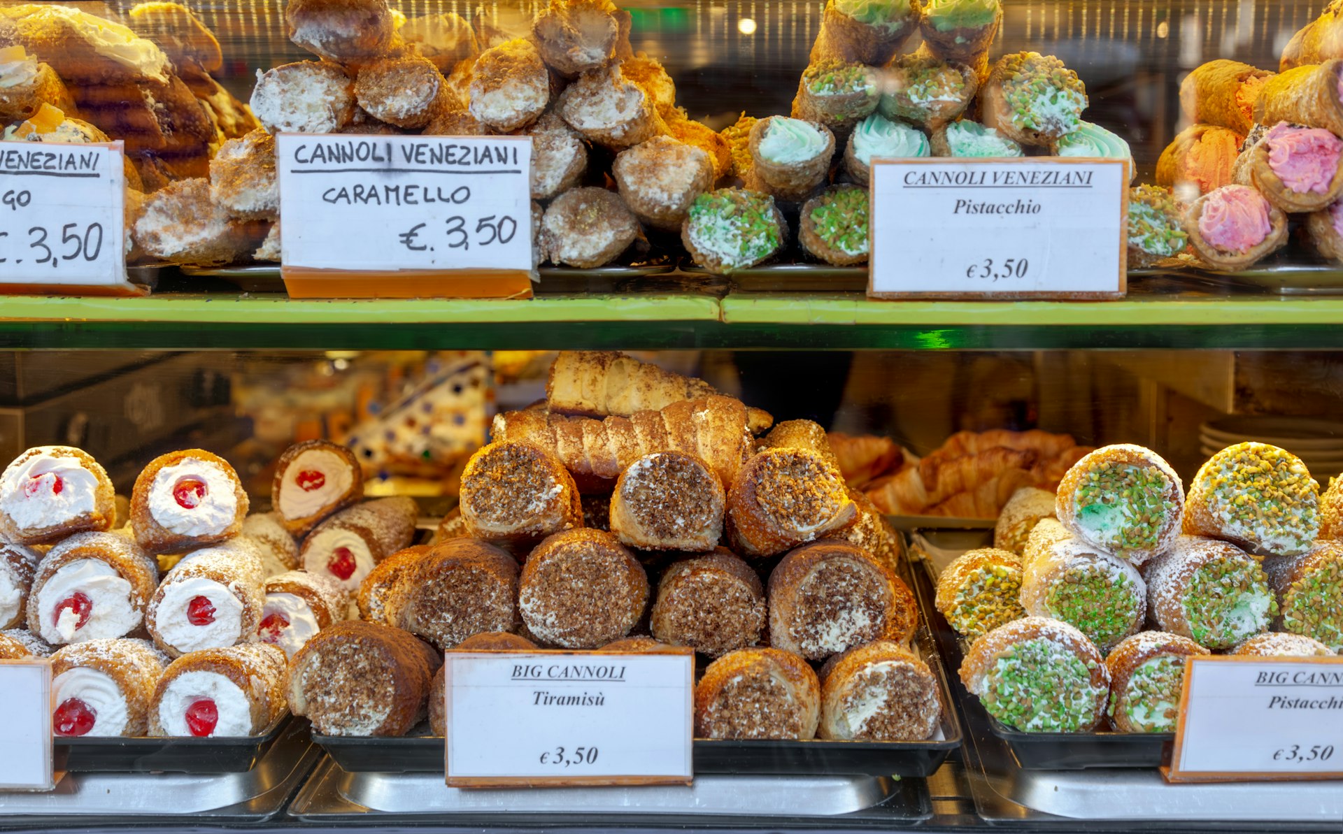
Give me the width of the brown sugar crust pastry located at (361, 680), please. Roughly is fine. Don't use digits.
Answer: Forty-nine millimetres
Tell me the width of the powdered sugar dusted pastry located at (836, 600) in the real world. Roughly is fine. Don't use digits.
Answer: Forty-nine millimetres
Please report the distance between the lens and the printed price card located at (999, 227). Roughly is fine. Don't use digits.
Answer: Five hundred fifty millimetres
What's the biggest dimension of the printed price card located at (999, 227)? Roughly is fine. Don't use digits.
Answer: One hundred three millimetres
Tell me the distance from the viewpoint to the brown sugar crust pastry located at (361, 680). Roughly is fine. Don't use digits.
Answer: Five hundred seventy-seven millimetres
